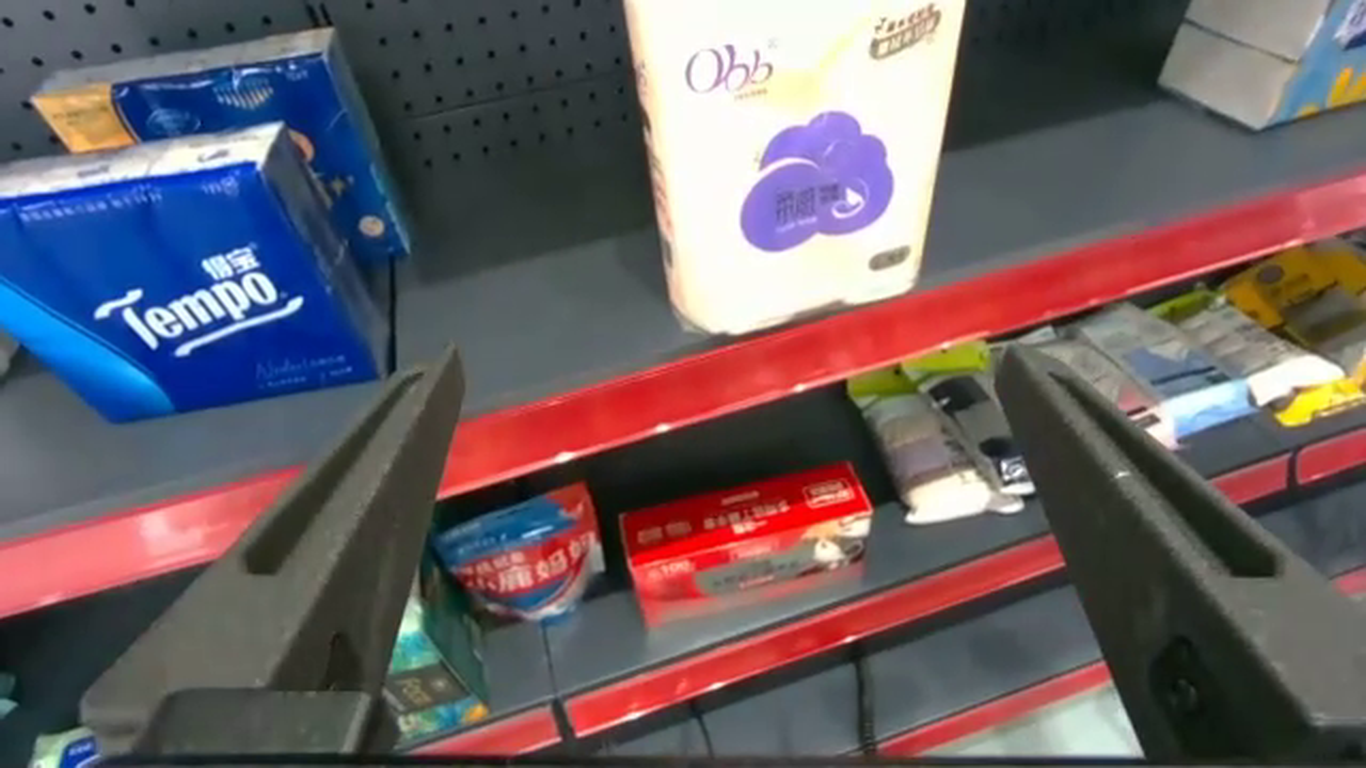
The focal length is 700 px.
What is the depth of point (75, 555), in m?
0.37
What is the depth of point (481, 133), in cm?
58.6
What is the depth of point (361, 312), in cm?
40.4
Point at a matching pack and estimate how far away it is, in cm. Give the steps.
Location: (790, 158)
Opposite edges: (649, 167), (935, 167)
Apparent size = 935 − 649 = 286 px
True size ≈ 15.3 cm
Distance from the camera = focal length × true size / apparent size = 700 × 15.3 / 286 = 37.4 cm
